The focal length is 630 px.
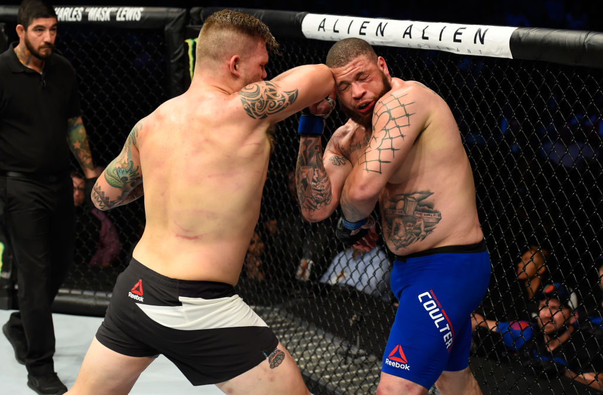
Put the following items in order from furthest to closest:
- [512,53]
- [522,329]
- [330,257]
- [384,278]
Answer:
1. [330,257]
2. [384,278]
3. [522,329]
4. [512,53]

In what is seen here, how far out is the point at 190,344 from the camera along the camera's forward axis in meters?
1.60

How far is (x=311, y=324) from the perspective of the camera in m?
3.32

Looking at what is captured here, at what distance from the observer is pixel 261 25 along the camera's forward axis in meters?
1.74

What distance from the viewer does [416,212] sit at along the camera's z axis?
6.18 feet

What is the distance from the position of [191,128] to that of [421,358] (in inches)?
35.7

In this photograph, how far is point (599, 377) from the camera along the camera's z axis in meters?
2.63

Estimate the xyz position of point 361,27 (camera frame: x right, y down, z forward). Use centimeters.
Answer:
(24, -66, 246)

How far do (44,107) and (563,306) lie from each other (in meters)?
2.52

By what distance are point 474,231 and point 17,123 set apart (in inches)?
80.0

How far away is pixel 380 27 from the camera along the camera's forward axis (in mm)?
2387

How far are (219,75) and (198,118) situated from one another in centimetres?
15

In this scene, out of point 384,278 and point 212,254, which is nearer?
point 212,254

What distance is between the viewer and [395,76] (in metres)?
3.43

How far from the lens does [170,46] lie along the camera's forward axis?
10.6 ft

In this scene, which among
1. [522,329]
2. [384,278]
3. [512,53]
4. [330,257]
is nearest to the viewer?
[512,53]

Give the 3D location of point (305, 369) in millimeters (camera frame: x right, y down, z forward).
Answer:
(18, 787, 2887)

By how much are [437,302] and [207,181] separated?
759mm

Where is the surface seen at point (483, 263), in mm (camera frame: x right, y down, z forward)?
(558, 202, 1930)

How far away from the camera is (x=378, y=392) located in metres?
1.81

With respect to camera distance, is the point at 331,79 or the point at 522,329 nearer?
the point at 331,79

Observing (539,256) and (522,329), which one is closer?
(522,329)

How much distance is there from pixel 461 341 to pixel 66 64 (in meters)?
2.16
